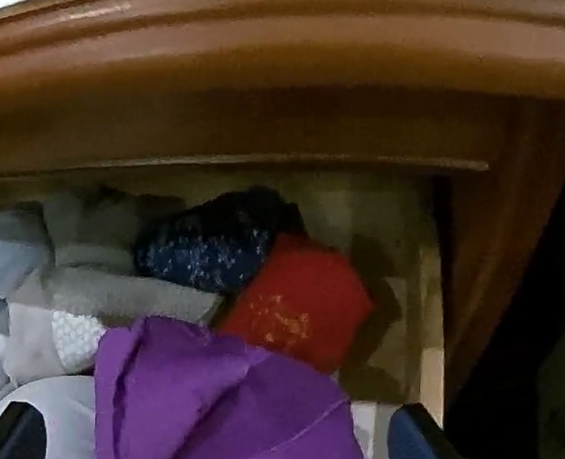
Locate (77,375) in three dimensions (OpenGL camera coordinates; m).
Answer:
(-0.097, -0.069, -0.217)

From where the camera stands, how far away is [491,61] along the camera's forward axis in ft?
0.345

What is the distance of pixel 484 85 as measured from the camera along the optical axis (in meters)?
0.110

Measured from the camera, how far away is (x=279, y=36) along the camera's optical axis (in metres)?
0.111

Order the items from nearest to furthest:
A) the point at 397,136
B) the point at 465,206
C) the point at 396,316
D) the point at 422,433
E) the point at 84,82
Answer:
the point at 422,433, the point at 84,82, the point at 397,136, the point at 465,206, the point at 396,316

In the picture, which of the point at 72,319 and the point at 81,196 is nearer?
the point at 72,319

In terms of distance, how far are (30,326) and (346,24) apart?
0.199 metres

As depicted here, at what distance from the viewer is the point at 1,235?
311 mm

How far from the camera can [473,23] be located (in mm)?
103

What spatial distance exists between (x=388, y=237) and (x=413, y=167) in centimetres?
15.1

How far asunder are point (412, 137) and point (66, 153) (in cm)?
13.1

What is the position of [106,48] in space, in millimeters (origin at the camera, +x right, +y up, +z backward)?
(-44, 48, -118)

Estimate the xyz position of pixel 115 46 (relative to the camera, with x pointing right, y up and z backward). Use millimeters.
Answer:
(-41, 48, -118)

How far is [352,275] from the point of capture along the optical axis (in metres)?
0.257

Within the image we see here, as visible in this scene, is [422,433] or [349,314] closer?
[422,433]

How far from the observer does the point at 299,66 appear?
0.114m

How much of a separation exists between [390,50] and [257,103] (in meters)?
0.059

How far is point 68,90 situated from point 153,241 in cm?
17.0

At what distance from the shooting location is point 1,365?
24.1 centimetres

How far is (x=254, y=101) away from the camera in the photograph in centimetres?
15.6

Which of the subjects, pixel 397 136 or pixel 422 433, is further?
pixel 397 136

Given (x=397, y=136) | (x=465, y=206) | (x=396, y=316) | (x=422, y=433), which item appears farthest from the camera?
(x=396, y=316)

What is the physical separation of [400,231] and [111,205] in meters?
0.192
